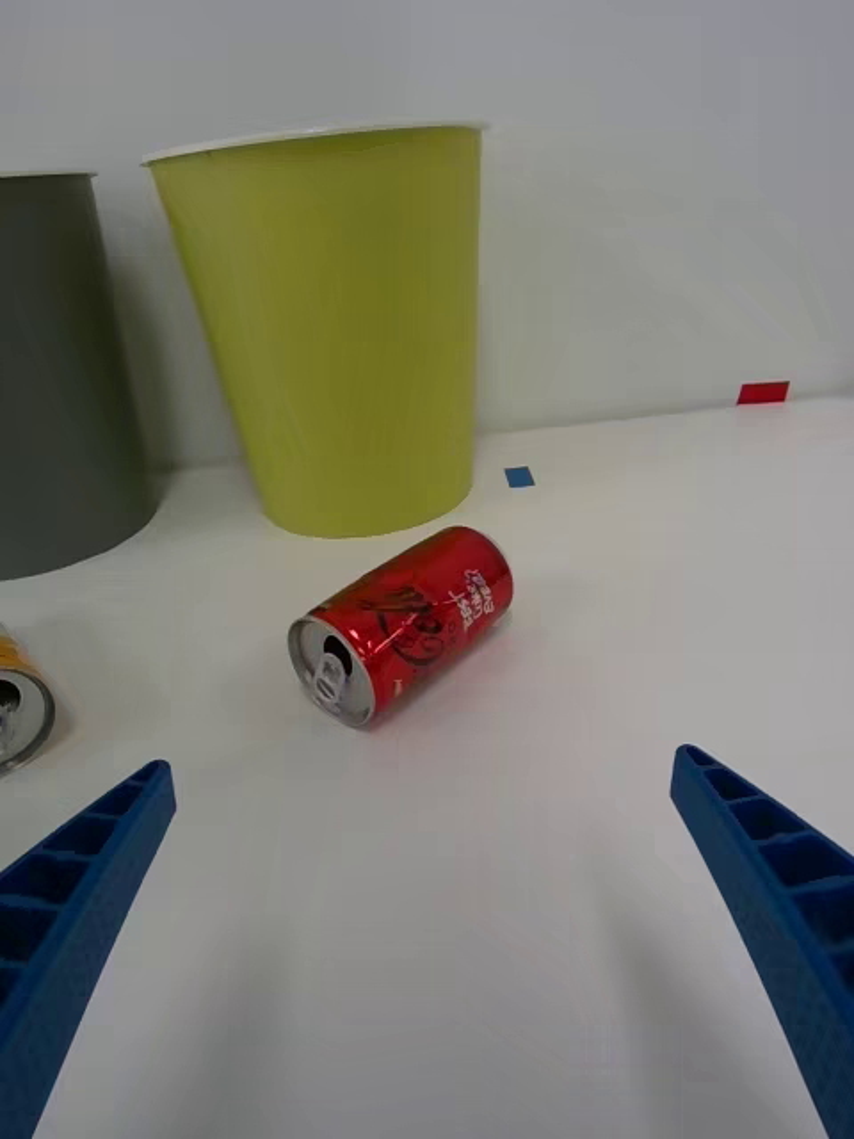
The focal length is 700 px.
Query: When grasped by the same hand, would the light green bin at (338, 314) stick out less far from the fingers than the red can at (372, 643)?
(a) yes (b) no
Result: (b) no
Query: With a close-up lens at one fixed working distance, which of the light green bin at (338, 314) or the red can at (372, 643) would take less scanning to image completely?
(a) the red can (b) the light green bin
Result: (a) the red can
